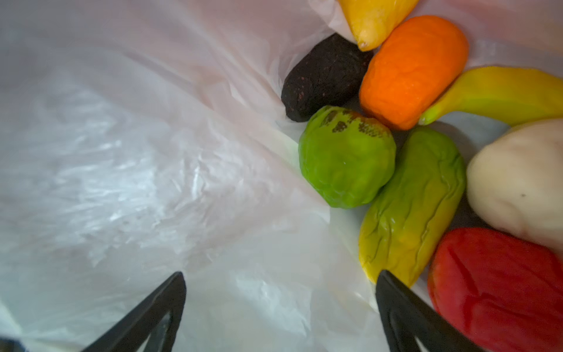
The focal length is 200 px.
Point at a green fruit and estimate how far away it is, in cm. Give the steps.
Position in the image: (347, 144)
Edge pixels: (307, 124), (382, 185)
Size in the image = sqrt((382 - 307)^2 + (185 - 124)^2) = 97 px
Actual size ≈ 7.4 cm
Depth = focal length * actual size / size in the image = 200 * 7.4 / 97 = 15.3 cm
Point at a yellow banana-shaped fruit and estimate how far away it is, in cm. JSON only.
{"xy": [374, 17], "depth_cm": 14.3}
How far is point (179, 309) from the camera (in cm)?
9.3
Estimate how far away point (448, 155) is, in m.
0.149
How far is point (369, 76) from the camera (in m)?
0.160
